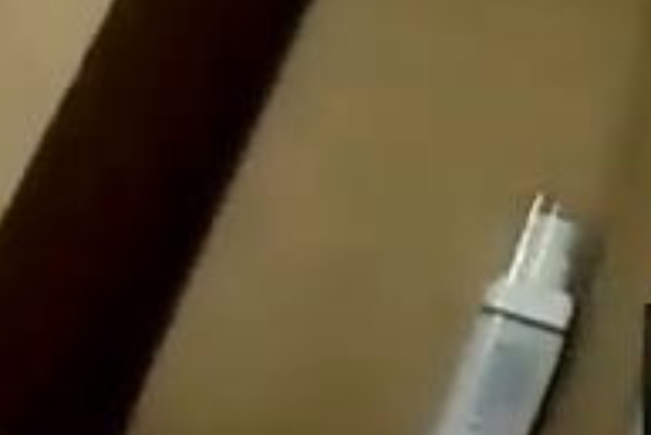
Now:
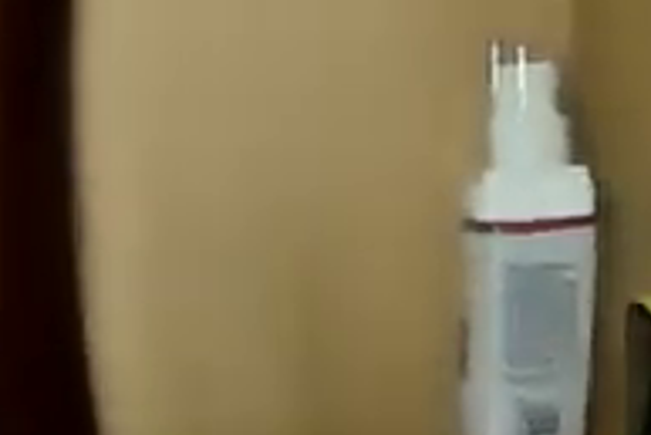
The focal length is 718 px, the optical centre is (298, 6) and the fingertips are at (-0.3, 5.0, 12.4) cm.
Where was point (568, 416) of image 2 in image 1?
out of view
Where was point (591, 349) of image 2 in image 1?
out of view
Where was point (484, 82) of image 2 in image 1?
[523, 219]
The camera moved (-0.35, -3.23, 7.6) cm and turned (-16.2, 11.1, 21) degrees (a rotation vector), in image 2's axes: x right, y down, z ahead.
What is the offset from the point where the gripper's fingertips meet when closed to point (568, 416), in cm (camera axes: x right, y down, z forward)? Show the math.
Same point in image 1: out of view, so can't triangulate
Depth ≈ 13.0 cm
Right of the camera ≈ 5.9 cm
Down from the camera ≈ 9.0 cm
From the fingertips = (right, down, depth) - fingertips = (5.9, 9.0, 13.0) - (-0.3, 5.0, 12.4) = (6.2, 4.0, 0.6) cm
Is that point where the fingertips would close? no
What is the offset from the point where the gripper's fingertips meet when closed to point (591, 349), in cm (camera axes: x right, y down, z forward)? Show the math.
Same point in image 1: out of view, so can't triangulate
Depth ≈ 14.3 cm
Right of the camera ≈ 6.8 cm
Down from the camera ≈ 8.0 cm
From the fingertips = (right, down, depth) - fingertips = (6.8, 8.0, 14.3) - (-0.3, 5.0, 12.4) = (7.1, 3.0, 1.9) cm
Is that point where the fingertips would close? no
